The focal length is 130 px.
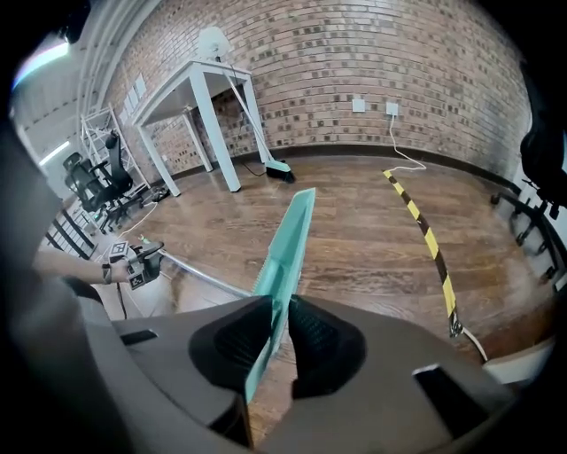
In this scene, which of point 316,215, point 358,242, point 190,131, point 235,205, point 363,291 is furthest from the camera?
point 190,131

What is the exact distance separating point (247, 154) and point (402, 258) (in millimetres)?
1307

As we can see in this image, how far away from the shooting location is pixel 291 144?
98.3cm

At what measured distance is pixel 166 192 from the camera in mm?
1063

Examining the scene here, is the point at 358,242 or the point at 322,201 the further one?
the point at 322,201

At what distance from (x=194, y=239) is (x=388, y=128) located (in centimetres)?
136.3

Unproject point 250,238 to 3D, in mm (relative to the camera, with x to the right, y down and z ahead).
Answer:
(-115, 46, 449)

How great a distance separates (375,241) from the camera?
34.6 centimetres

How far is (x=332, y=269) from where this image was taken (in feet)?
1.047

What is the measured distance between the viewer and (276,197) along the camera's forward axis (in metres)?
0.618

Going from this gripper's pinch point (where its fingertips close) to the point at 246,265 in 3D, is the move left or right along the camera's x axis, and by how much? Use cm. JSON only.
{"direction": "left", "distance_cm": 10.1}

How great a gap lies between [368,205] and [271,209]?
1.289 feet

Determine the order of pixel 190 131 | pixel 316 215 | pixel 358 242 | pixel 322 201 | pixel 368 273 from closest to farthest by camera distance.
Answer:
pixel 368 273, pixel 358 242, pixel 316 215, pixel 322 201, pixel 190 131

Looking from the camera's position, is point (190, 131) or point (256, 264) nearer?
point (256, 264)

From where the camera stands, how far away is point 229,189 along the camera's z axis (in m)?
0.804

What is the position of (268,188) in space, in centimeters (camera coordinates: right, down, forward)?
(-8.0, -20.1, 70.3)

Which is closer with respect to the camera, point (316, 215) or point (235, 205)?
point (316, 215)

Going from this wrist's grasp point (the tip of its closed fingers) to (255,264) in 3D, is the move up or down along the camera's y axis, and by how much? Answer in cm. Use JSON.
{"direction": "down", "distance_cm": 6.0}

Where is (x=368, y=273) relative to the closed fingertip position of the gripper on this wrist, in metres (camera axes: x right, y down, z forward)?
(0.216, 0.066, 0.181)

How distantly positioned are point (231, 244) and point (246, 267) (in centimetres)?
12.2

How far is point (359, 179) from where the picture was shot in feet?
2.015

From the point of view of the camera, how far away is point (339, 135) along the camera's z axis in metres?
0.832

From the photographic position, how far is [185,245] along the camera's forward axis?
486 millimetres

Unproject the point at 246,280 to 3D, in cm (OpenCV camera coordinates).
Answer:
(-10.0, 14.9, 33.7)

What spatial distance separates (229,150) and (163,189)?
0.796 metres

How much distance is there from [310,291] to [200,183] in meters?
1.249

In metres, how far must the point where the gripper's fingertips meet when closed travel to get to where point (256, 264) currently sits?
0.279
